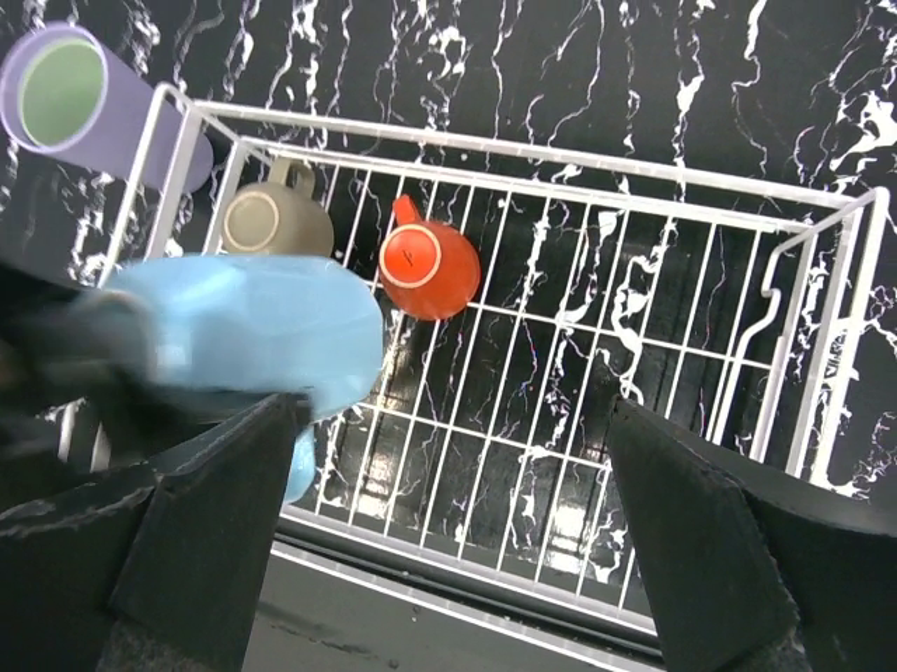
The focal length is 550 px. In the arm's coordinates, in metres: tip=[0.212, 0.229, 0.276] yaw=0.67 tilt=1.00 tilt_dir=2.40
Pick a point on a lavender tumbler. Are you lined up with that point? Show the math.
Lavender tumbler: at (76, 105)
Spot straight below the gripper: (540, 407)
Offset right in the picture ≈ -0.325 m
Offset up in the picture ≈ 0.226 m
Picture right, in the arm's axes = (cos(yaw), sin(yaw)) = (cos(0.67), sin(0.67)) = (0.784, 0.621)
Picture up, in the arm's axes = (-sin(yaw), cos(yaw)) = (-0.621, 0.784)
Move = offset right · picture right + offset up · picture up = -0.325 · (0.784, 0.621) + 0.226 · (-0.621, 0.784) = (-0.395, -0.025) m
Target = tip + move = (0.212, 0.229) + (-0.395, -0.025) = (-0.183, 0.204) m
Distance to move = √((-0.395)² + (-0.025)²) = 0.396 m
Lined up (within 0.02 m)? 0.396 ≥ 0.02, so no
